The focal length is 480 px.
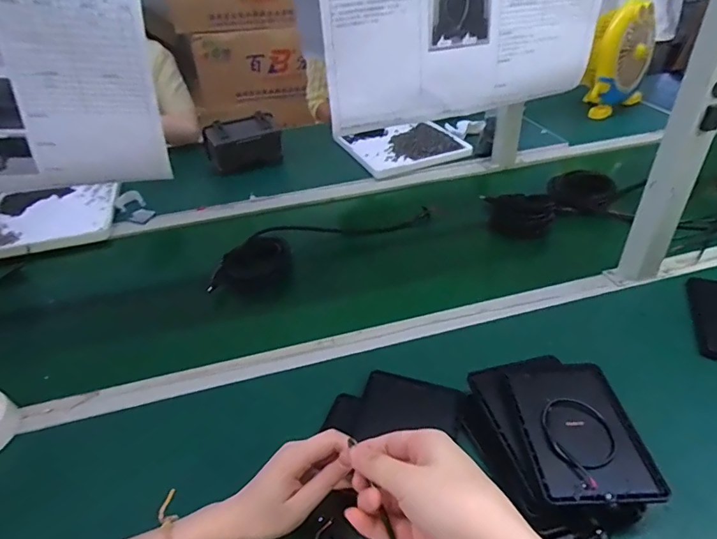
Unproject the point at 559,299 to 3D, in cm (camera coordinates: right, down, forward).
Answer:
(30.5, 4.5, 72.3)

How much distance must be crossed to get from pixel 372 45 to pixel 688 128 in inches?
17.19

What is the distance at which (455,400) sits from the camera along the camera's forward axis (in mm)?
589

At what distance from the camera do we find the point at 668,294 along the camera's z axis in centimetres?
73.3

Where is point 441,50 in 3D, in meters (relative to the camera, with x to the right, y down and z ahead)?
(0.085, -0.225, 0.493)

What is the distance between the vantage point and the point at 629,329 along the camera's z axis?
692 mm

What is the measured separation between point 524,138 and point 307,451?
108.7cm

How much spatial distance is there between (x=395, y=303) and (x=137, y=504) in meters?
0.455

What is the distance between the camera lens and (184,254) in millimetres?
1022

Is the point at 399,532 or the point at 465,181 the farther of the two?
the point at 465,181

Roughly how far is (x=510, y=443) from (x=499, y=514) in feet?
0.865

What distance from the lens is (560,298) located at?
72.4 centimetres

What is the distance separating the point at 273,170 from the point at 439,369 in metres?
0.768

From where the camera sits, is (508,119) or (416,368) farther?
(508,119)

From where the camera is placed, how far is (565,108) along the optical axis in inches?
56.20

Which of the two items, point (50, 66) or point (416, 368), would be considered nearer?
point (50, 66)

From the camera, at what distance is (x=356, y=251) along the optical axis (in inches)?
33.83

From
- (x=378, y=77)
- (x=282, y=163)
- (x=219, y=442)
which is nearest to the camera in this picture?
(x=378, y=77)

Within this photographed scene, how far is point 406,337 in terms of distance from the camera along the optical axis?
2.235 feet

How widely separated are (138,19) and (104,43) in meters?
0.036

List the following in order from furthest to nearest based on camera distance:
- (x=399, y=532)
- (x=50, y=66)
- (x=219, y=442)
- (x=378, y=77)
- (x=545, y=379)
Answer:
(x=219, y=442) → (x=545, y=379) → (x=378, y=77) → (x=50, y=66) → (x=399, y=532)

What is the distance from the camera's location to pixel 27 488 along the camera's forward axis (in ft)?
1.849

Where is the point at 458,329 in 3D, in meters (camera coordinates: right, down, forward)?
(0.144, 0.087, 0.690)
